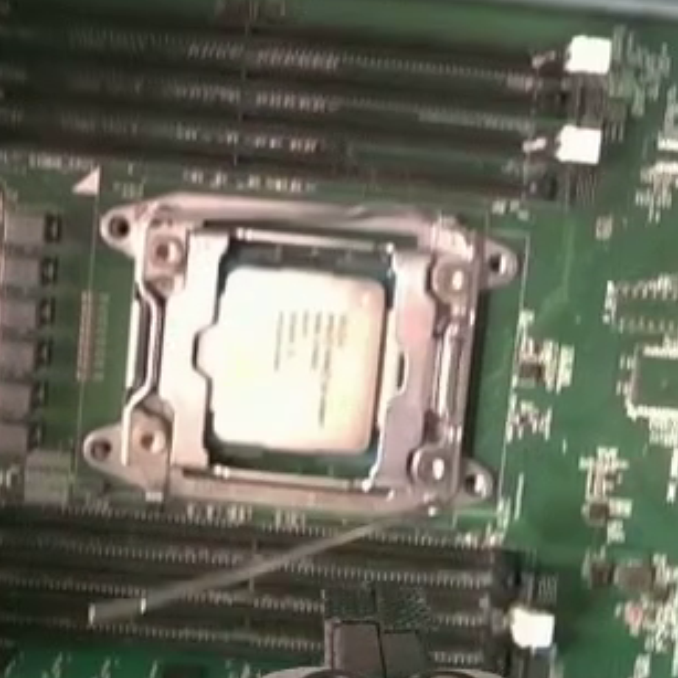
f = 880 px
Query: Can you estimate how wide the chip at (292, 347) actually is?
A. 0.3in
B. 0.6in
C. 1.8in
D. 1.0in
Result: C
Query: Quick check: how far is the chip at (292, 347) from the motherboard at (160, 279)?
A. 1.5in
B. 0.9in
Result: A
